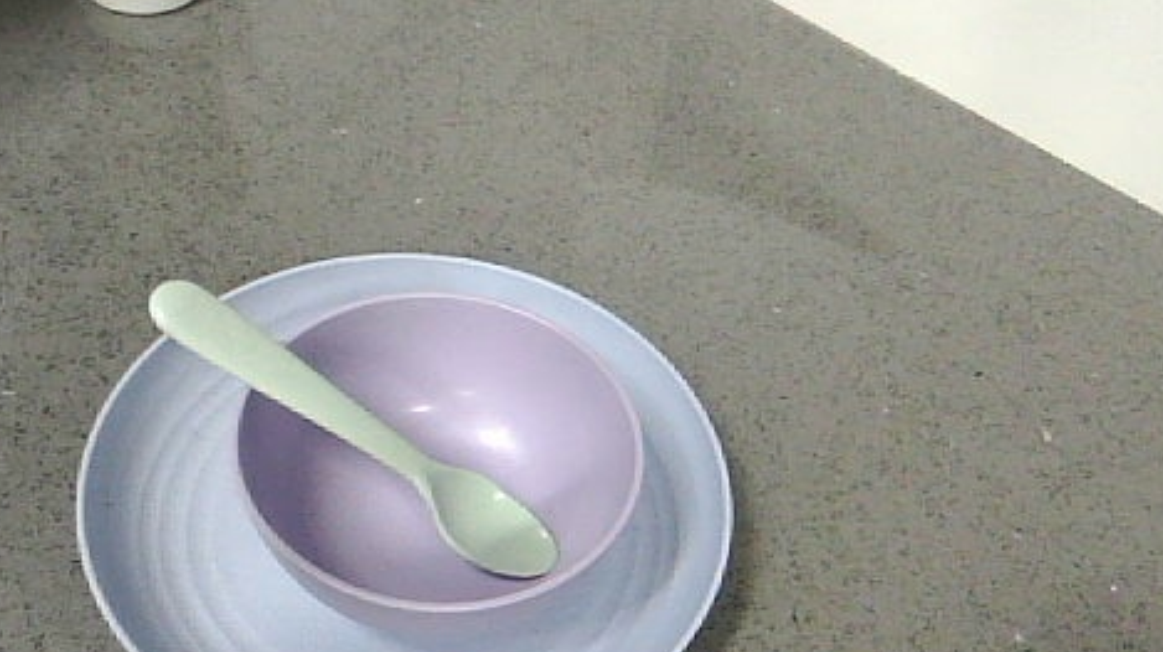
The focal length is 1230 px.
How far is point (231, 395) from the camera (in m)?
0.456
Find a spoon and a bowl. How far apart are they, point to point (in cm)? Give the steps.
Spoon: at (482, 519), depth ≈ 42.9 cm
Bowl: at (477, 380), depth ≈ 45.6 cm
Difference across the image ≈ 5.1 cm
Depth difference = 45.6 - 42.9 = 2.7 cm
Total distance = sqrt(difference across the image^2 + depth difference^2) = sqrt(5.1^2 + 2.7^2) = 5.8 cm
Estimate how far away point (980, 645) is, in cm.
44.7
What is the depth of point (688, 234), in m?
0.565
